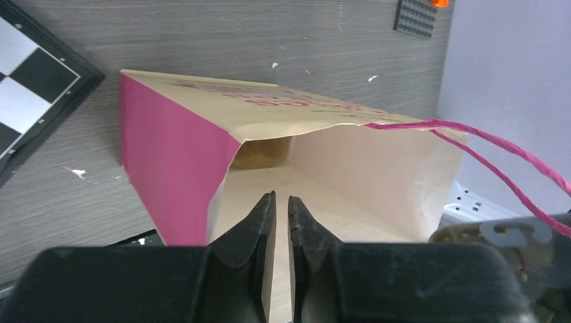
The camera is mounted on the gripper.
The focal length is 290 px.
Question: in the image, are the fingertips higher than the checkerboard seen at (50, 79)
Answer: No.

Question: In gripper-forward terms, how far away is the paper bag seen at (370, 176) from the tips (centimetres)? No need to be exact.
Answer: 11 centimetres from the fingertips.

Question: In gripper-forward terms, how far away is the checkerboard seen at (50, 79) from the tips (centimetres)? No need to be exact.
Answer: 14 centimetres from the fingertips.

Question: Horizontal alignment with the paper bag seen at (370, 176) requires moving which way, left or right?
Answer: Confirmed: right.

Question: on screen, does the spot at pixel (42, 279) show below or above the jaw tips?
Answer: The spot at pixel (42, 279) appears below the jaw tips in the image.

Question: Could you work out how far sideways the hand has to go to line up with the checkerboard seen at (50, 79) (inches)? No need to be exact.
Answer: Probably 8 inches to the left.

